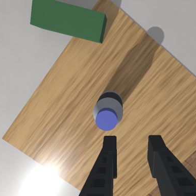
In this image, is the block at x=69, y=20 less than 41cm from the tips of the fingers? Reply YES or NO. YES
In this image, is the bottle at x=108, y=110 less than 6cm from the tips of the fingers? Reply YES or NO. NO
